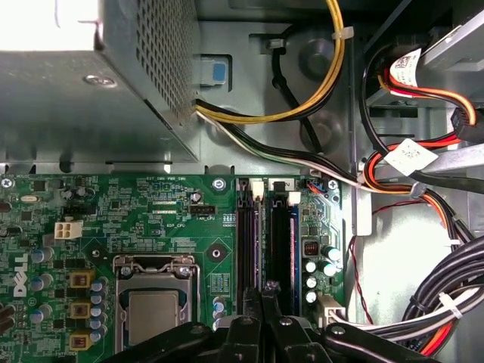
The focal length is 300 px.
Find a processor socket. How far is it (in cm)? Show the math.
Pixel: (155, 310)
Edges: (115, 304), (200, 301)
Apparent size = √((200 − 115)² + (304 − 301)²) = 85 px
Physical size ≈ 5.1 cm
Distance from the camera = focal length × physical size ÷ apparent size = 300 × 5.1 ÷ 85 = 18.0 cm
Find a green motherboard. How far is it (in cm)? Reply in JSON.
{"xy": [152, 212], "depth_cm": 19.0}
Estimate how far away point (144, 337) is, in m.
0.180
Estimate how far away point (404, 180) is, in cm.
17.7
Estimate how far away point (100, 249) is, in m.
0.188
